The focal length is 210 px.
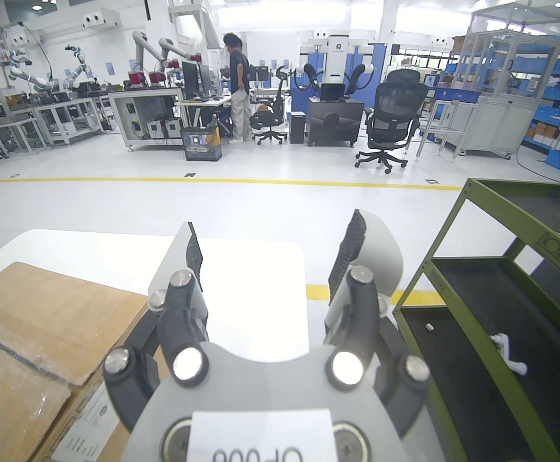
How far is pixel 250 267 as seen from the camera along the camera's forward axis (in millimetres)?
550

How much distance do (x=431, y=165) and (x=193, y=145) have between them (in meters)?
3.345

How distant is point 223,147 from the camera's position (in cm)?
350.9

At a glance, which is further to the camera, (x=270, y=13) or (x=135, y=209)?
(x=270, y=13)

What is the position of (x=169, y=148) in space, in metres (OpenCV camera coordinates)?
(-1.724, -1.272, 3.533)

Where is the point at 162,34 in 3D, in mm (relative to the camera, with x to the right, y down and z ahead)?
(-2803, -4898, 5117)

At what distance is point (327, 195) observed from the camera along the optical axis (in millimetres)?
2149

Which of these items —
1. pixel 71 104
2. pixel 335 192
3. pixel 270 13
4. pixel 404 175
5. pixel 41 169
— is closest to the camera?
pixel 335 192

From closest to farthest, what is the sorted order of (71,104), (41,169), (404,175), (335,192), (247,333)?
1. (247,333)
2. (335,192)
3. (404,175)
4. (41,169)
5. (71,104)

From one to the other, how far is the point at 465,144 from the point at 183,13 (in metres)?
6.748

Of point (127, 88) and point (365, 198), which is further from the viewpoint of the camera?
point (127, 88)

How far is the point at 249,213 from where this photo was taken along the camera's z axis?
189.1cm

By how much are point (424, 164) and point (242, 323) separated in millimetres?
3419

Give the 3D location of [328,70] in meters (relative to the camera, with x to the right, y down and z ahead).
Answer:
(0.845, -2.259, 2.998)

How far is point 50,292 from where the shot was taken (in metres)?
0.300

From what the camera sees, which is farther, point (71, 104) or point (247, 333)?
point (71, 104)

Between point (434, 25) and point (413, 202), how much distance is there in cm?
512.4

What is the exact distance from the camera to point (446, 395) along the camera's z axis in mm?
652

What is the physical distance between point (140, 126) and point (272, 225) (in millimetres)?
2999

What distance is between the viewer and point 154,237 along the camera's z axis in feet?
2.164

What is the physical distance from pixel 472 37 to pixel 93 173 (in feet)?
19.731

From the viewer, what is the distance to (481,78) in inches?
114.24

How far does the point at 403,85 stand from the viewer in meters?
2.043
